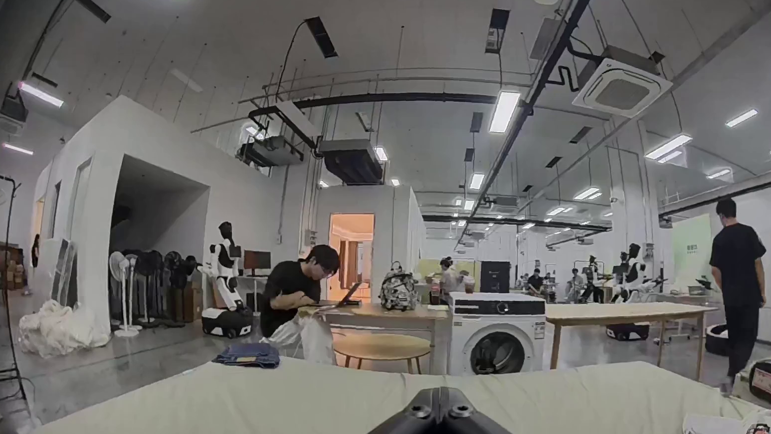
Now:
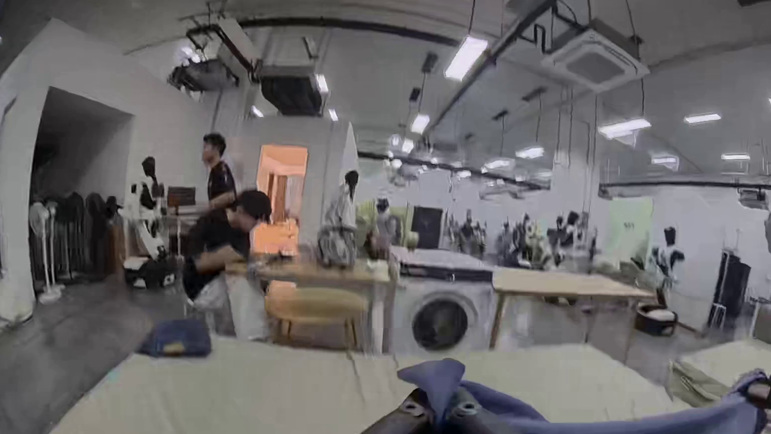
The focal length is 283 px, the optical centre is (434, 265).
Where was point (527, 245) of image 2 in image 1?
[596, 286]
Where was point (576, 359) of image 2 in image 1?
[628, 374]
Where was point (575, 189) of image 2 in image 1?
[635, 222]
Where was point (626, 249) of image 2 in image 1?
[692, 272]
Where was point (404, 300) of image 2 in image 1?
[460, 335]
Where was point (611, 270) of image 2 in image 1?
[679, 295]
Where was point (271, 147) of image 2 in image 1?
[340, 215]
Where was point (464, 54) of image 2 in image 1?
[502, 108]
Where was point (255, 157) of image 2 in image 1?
[325, 225]
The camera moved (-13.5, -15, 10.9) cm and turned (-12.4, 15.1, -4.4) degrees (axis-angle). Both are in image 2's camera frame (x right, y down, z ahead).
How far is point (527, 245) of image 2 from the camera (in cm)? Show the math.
In image 1: (596, 286)
Lens distortion: too large to triangulate
Estimated depth ≈ 709.4 cm
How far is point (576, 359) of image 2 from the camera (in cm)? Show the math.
In image 1: (628, 374)
Lens distortion: too large to triangulate
Estimated depth ≈ 117.0 cm
